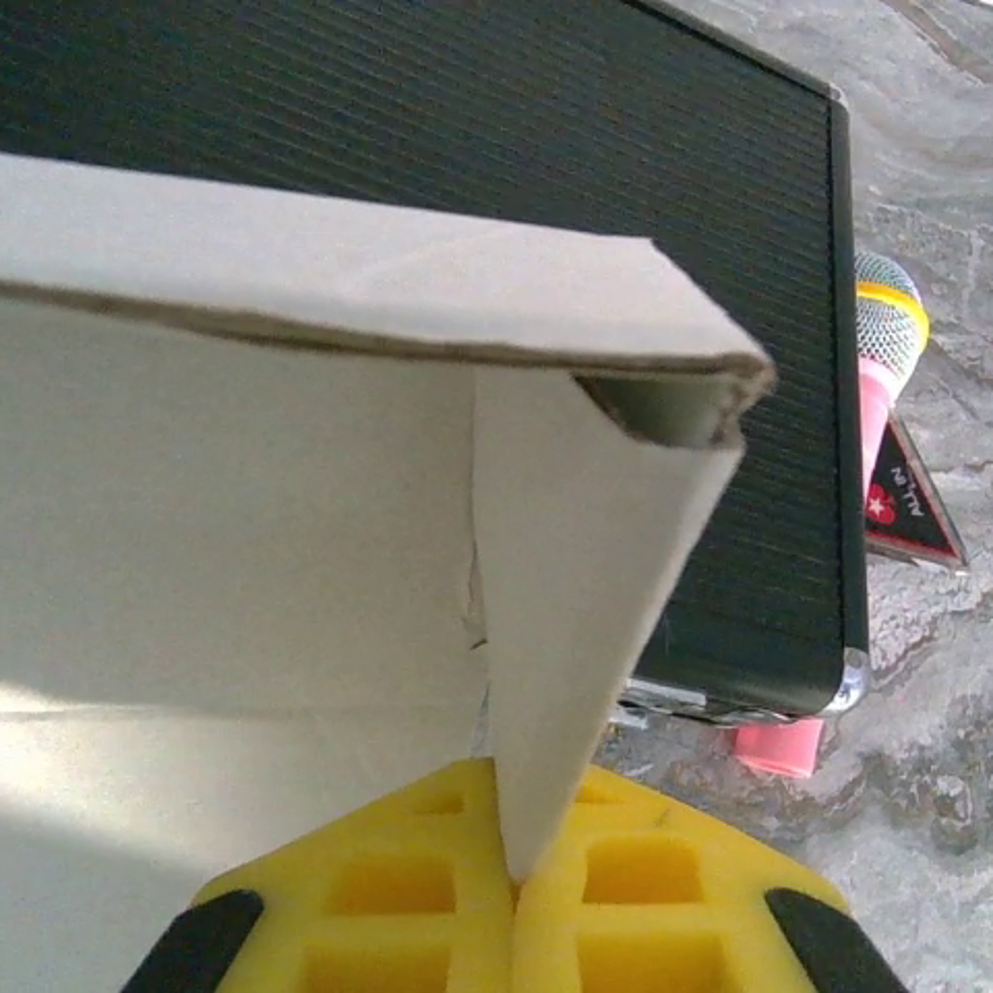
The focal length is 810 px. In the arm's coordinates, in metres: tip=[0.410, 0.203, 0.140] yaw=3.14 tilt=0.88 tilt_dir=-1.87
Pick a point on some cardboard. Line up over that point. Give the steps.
Cardboard: at (185, 588)
Spot straight below the gripper: (349, 818)
Gap right in the image: about -0.041 m
Gap up in the image: about 0.035 m
Image right, in the arm's axes = (cos(yaw), sin(yaw)) = (cos(3.14), sin(3.14)) = (-1.000, 0.002)
Image up, in the arm's axes = (-sin(yaw), cos(yaw)) = (-0.002, -1.000)
Move = gap right * image right + gap up * image up = -0.041 * (-1.000, 0.002) + 0.035 * (-0.002, -1.000) = (0.041, -0.035) m
New position = tip + move = (0.410, 0.203) + (0.041, -0.035) = (0.451, 0.168) m
Distance to move = sqrt(0.041^2 + (-0.035)^2) = 0.054 m
Lined up before moving (within 0.02 m)? 0.054 >= 0.02, so no
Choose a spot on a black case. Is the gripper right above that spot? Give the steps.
Black case: at (590, 114)
Spot straight below the gripper: (349, 818)
Gap right in the image: about 0.044 m
Gap up in the image: about 0.173 m
Image right, in the arm's axes = (cos(yaw), sin(yaw)) = (cos(3.14), sin(3.14)) = (-1.000, 0.002)
Image up, in the arm's axes = (-sin(yaw), cos(yaw)) = (-0.002, -1.000)
Move = gap right * image right + gap up * image up = 0.044 * (-1.000, 0.002) + 0.173 * (-0.002, -1.000) = (-0.044, -0.173) m
New position = tip + move = (0.410, 0.203) + (-0.044, -0.173) = (0.366, 0.030) m
Distance to move = sqrt((-0.044)^2 + (-0.173)^2) = 0.179 m
Lined up (within 0.02 m)? 0.179 >= 0.02, so no
